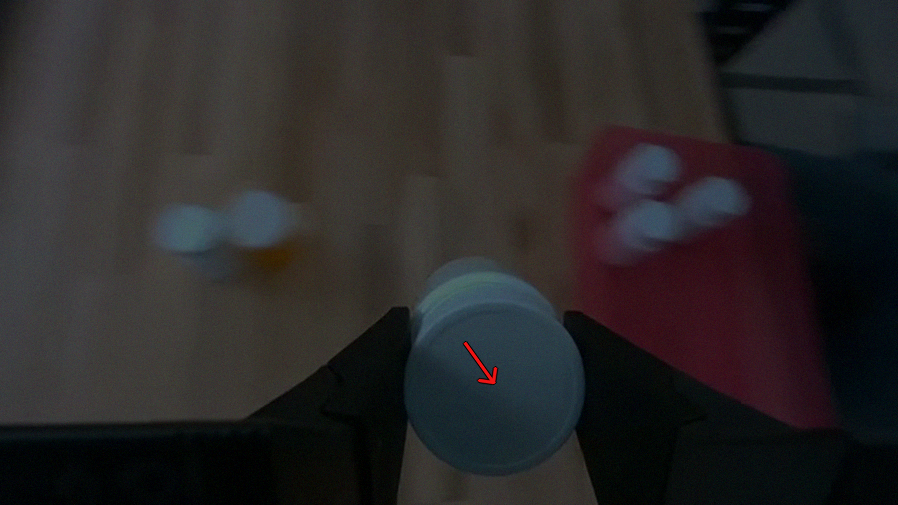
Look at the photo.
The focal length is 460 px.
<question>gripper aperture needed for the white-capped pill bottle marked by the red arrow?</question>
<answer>1.4 in</answer>
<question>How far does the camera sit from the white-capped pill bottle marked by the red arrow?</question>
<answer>3.5 in</answer>
